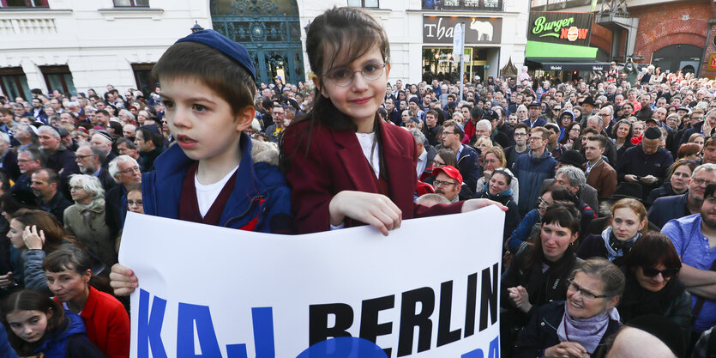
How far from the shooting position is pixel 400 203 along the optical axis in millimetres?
1141

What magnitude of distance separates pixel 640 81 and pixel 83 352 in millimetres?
22415

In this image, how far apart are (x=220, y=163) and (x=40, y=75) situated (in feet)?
62.5

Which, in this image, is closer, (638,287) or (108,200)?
(638,287)

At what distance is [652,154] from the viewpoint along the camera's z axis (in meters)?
4.57

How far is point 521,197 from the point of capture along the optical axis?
4.23m

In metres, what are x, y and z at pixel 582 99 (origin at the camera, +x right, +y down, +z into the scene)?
(7.25, -2.57, 11.09)

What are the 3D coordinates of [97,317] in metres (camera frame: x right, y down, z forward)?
(-1.55, 0.82, 2.05)

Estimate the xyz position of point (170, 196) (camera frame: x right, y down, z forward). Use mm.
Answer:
(-618, 56, 1132)

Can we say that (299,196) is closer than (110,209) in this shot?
Yes

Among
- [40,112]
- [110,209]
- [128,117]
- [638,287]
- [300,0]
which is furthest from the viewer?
[300,0]

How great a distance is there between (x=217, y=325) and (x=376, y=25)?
0.99 meters

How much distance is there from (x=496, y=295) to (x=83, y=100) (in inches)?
547

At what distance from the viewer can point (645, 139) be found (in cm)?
455

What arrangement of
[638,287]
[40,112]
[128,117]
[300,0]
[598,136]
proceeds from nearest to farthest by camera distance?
[638,287] < [598,136] < [128,117] < [40,112] < [300,0]

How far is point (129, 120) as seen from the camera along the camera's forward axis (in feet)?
25.2

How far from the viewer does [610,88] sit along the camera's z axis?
12.3 metres

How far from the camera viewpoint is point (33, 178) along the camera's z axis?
11.4 ft

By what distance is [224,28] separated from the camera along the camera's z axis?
16359 millimetres

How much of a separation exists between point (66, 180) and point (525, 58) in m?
23.8

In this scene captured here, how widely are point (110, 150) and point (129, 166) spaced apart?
2.02 meters

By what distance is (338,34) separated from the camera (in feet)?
3.25

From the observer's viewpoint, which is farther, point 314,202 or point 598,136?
point 598,136
